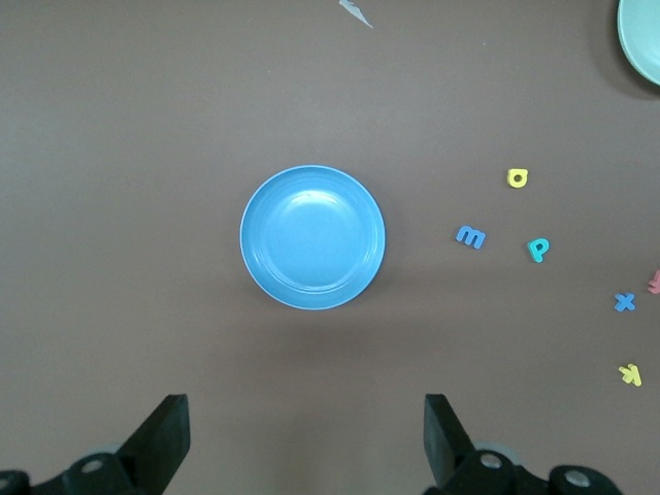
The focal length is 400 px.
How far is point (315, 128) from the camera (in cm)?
54.4
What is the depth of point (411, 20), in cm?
51.9
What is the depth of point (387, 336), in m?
0.584
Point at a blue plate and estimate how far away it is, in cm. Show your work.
Location: (312, 227)
Opposite edges: (240, 237), (385, 237)
Size in pixels = 385 − 240 = 145 px
Actual size ≈ 19.6 cm
Distance from the camera = focal length × actual size ÷ size in pixels = 400 × 19.6 ÷ 145 = 54.1 cm
